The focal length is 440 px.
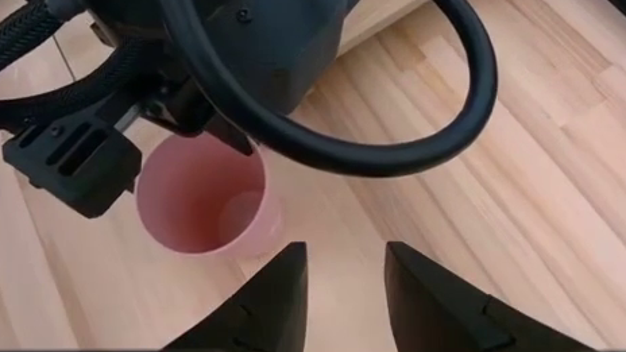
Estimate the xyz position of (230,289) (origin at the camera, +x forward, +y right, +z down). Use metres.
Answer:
(0.344, -0.066, 0.090)

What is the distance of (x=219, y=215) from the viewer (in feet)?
1.131

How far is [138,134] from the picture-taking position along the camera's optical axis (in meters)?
0.348

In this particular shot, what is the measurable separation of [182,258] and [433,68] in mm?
266

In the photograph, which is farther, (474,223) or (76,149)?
(474,223)

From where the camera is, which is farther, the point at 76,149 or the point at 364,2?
the point at 364,2

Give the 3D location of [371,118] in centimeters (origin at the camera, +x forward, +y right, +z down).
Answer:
(37.2, 5.0, -4.9)

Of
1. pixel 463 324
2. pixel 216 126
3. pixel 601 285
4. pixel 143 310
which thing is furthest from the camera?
pixel 143 310

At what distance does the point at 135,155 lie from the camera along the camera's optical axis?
173 millimetres

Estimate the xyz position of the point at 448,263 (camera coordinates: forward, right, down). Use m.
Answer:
(0.328, 0.102, 0.066)

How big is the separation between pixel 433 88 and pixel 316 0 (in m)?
0.244

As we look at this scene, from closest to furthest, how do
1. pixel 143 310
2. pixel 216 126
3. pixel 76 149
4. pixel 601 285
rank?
pixel 76 149 < pixel 216 126 < pixel 601 285 < pixel 143 310

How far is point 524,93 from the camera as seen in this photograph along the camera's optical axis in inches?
14.23

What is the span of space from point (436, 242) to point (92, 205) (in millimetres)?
248

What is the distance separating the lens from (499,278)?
1.048 feet

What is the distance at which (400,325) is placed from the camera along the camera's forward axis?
3.65 inches

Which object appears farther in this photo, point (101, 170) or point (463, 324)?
point (101, 170)

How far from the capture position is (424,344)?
8.0cm

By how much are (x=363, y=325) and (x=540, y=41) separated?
0.280 m

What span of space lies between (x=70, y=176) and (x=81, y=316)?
247 millimetres

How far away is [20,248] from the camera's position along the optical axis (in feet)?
1.244

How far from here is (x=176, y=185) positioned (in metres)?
0.290

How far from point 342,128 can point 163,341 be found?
22.3cm
